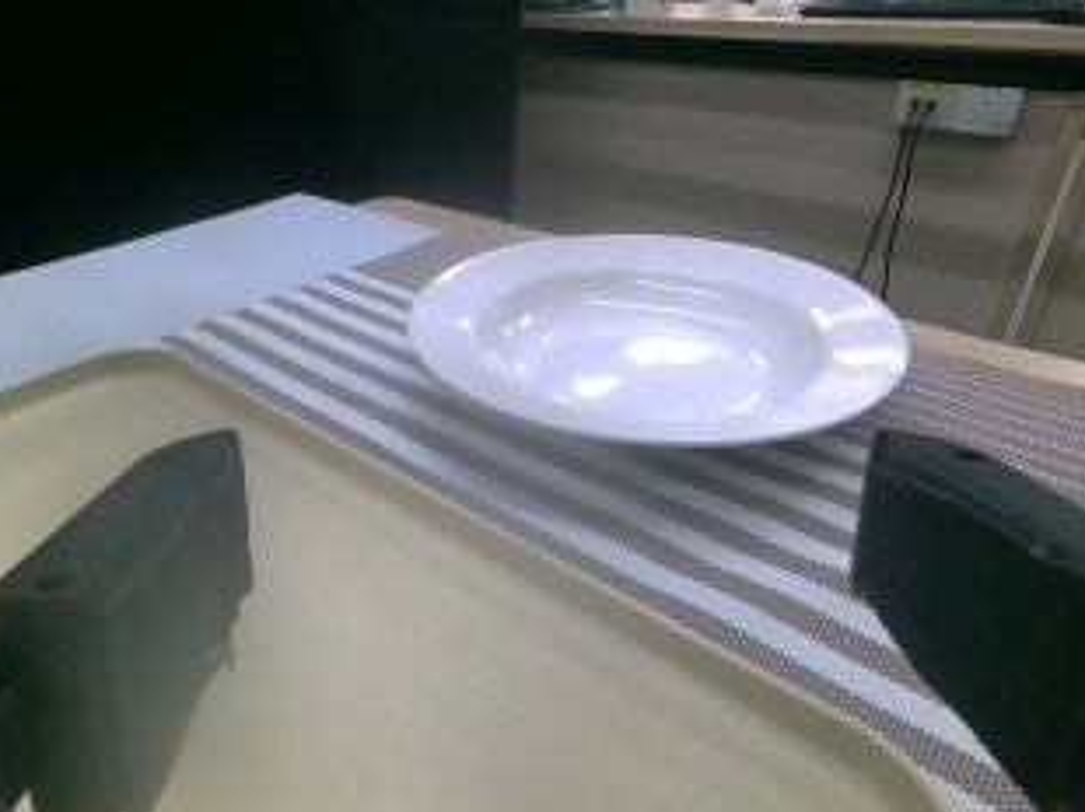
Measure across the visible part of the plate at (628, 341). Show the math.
Physical size ≈ 20.2 cm
Opposite edges: (407, 325), (907, 355)
Size in pixels = √((907 − 407)² + (355 − 325)²) = 501 px
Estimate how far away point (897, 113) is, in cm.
125.2
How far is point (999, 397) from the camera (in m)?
0.338
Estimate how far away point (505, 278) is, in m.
0.395
